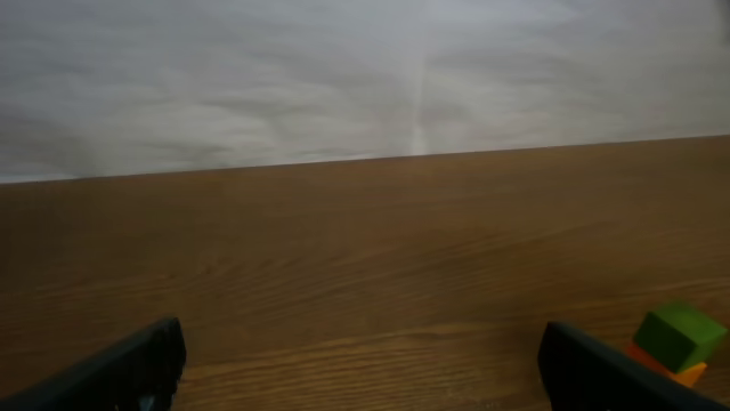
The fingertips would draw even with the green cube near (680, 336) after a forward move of 88 millimeters.
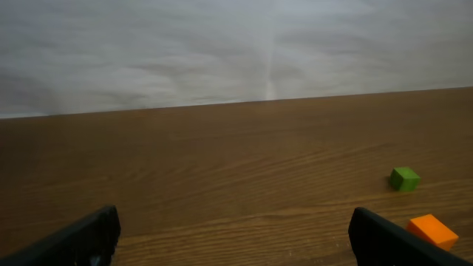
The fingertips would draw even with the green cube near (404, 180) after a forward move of 223 millimeters.
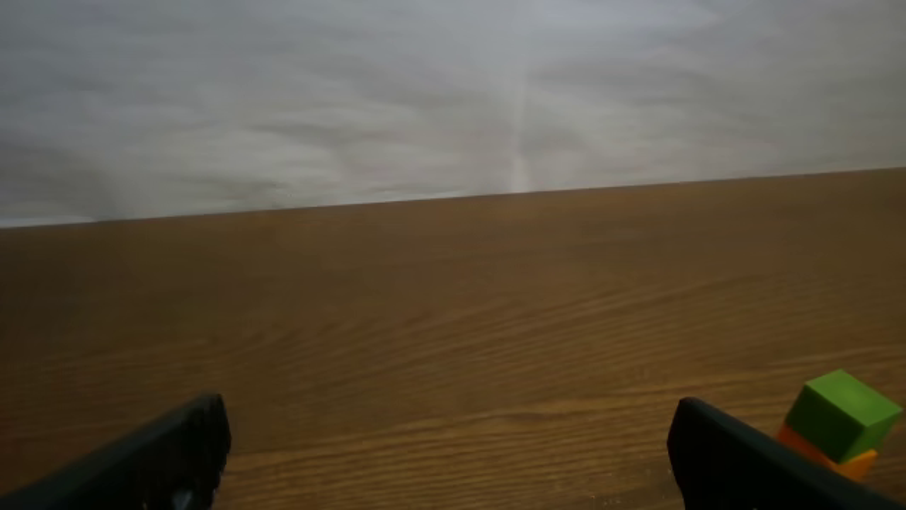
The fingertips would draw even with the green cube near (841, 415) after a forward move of 88 millimeters.
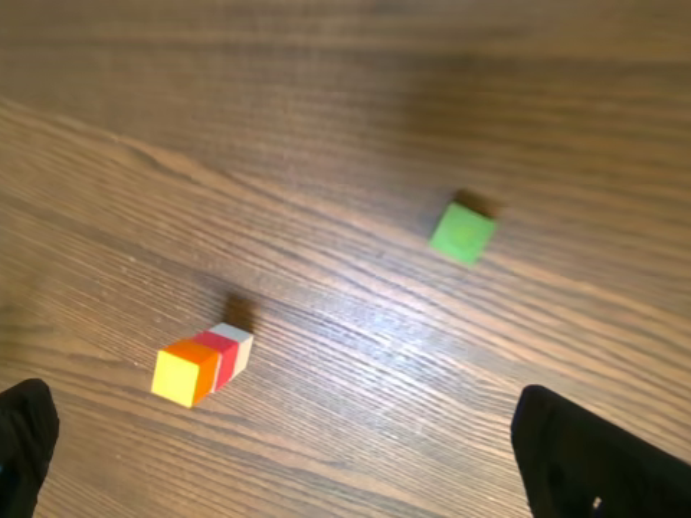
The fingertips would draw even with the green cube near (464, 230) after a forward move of 166 millimeters.
